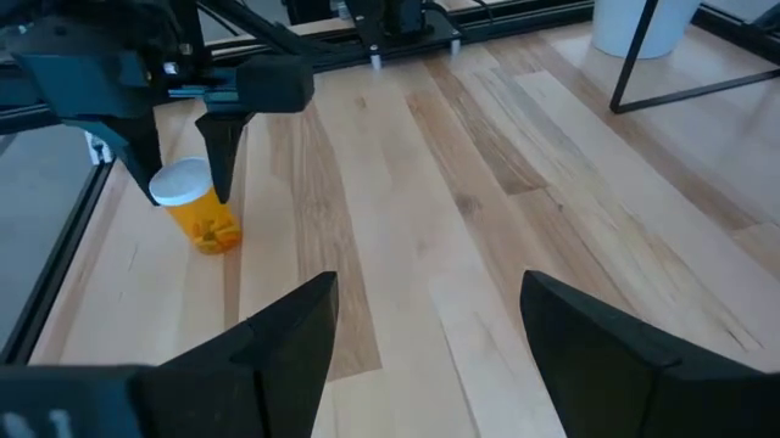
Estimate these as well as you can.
The white cap @ (179,183) — how wide is it in reality? Measure in m. Return JSON.
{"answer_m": 0.040}
what is distance of the white cap @ (179,183) to the camera
Measure in m. Return JSON.
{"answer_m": 0.277}
